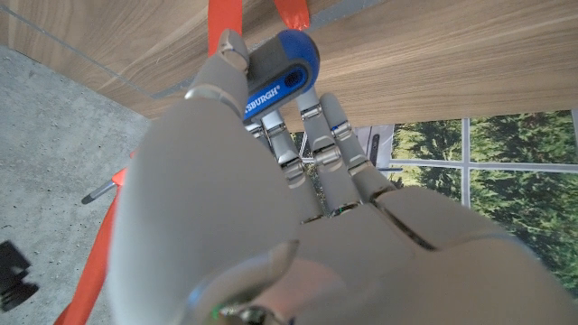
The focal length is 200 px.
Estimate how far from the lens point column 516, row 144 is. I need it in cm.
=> The camera is 31.7 cm from point column 516, row 144.
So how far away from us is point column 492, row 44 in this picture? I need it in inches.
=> Its depth is about 9.4 in.
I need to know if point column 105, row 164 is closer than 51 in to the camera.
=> yes
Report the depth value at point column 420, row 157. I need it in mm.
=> About 381 mm from the camera.
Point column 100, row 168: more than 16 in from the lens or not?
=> yes
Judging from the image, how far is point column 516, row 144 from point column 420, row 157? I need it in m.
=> Just about 0.126 m.
